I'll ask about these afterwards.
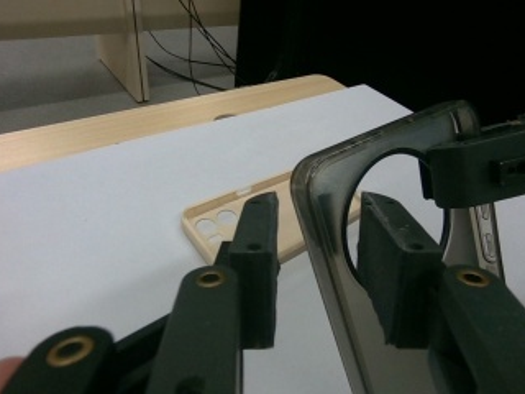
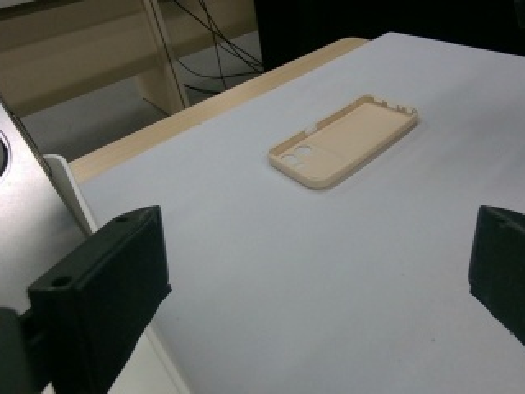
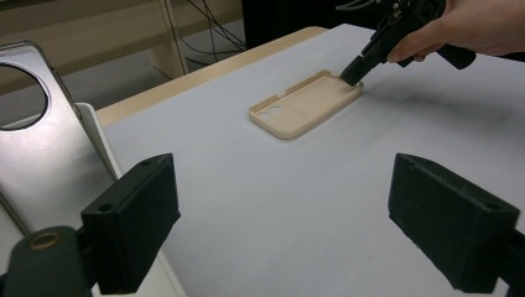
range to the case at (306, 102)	386 millimeters
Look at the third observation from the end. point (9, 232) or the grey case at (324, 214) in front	The grey case at (324, 214)
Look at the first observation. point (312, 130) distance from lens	448 millimeters
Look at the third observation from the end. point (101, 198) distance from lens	322 millimeters
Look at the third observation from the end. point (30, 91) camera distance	1734 millimeters
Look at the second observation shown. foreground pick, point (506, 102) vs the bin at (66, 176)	The bin at (66, 176)
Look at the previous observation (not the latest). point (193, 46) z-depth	1699 millimeters
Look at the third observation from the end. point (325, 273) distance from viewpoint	113 millimeters
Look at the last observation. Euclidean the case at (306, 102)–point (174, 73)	1655 millimeters
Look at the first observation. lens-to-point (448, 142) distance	129 millimeters
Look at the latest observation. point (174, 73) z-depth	1836 millimeters
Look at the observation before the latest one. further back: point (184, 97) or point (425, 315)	Point (184, 97)
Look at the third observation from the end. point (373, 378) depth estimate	126 millimeters
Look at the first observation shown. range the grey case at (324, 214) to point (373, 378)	65 millimeters
